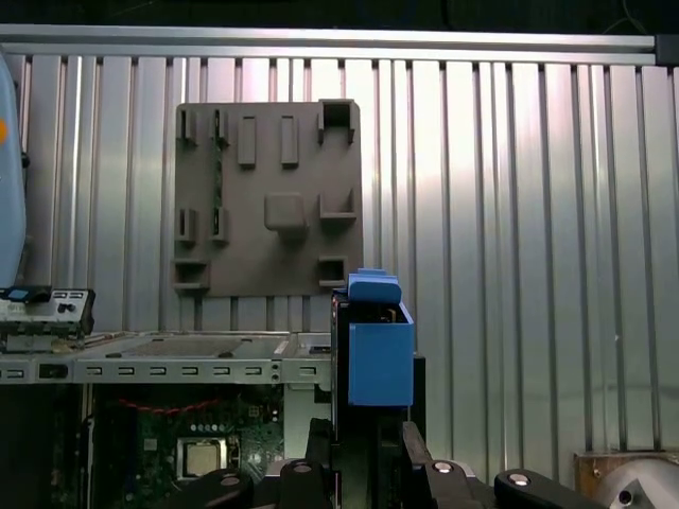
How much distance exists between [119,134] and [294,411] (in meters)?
0.369

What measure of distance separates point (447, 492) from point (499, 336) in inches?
15.89

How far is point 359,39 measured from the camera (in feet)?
1.584

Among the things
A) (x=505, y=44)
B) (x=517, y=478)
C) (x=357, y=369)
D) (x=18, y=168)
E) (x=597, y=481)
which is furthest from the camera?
(x=505, y=44)

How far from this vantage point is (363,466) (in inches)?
5.18

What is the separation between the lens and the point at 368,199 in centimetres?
47.4

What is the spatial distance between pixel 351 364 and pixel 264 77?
1.427 feet

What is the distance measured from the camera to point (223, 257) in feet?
1.489

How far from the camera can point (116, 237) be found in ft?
1.508

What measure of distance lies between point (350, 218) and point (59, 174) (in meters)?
0.328

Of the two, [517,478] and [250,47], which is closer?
[517,478]

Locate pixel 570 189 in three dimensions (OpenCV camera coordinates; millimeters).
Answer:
(268, -82, 484)

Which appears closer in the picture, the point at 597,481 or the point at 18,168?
the point at 18,168

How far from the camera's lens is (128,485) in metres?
0.423

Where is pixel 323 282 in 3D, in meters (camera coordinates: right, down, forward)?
(-0.017, 0.023, 0.422)

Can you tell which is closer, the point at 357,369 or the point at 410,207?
the point at 357,369

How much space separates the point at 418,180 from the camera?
478 millimetres

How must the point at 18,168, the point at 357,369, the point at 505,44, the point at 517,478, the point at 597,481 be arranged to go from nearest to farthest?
1. the point at 517,478
2. the point at 357,369
3. the point at 18,168
4. the point at 597,481
5. the point at 505,44

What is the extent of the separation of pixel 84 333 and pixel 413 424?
0.976ft

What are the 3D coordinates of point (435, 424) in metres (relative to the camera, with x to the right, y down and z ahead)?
(0.106, 0.183, 0.462)

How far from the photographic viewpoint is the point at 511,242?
0.478m

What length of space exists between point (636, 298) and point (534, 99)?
26.0cm

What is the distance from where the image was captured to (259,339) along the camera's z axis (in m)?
0.380
